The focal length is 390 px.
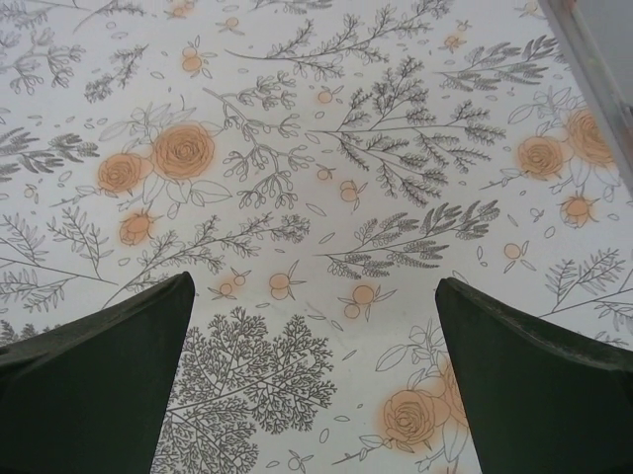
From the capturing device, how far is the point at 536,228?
0.741 ft

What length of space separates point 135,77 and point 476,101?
0.744ft

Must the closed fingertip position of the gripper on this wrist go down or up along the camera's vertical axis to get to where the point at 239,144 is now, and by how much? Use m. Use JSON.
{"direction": "up", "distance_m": 0.076}

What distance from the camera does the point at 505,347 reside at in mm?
96

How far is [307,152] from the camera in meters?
0.24

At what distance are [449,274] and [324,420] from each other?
0.10m

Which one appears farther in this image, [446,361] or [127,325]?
[446,361]

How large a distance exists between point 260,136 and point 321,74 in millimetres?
60

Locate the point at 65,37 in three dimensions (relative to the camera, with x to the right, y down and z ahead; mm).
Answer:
(-177, -139, 270)

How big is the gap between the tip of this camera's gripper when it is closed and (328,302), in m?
0.07

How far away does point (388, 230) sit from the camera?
0.23 metres

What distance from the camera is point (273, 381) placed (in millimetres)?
206

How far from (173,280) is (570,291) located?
0.682 ft

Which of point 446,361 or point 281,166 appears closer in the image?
point 446,361

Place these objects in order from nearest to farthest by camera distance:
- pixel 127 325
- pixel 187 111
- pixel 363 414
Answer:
pixel 127 325 < pixel 363 414 < pixel 187 111

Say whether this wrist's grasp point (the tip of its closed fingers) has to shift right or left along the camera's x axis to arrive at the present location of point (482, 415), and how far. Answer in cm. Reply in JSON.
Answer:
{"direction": "right", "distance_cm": 4.8}

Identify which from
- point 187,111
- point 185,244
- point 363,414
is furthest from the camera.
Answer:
point 187,111

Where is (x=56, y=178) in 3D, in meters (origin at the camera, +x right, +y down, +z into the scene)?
(-0.164, -0.036, 0.241)

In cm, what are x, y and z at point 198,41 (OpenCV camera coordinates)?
(-8.3, -13.4, 26.7)

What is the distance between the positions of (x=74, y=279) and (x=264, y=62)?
7.12 inches

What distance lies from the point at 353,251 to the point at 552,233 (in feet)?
0.38

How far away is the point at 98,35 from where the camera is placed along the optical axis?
27.0 cm

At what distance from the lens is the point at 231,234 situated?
0.23 meters

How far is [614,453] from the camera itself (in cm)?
6.5

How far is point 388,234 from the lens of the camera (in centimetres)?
22.7

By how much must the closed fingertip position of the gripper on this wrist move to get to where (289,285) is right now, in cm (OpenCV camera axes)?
(-1.5, 0.9, 7.1)

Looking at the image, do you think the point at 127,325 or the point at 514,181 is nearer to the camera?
the point at 127,325
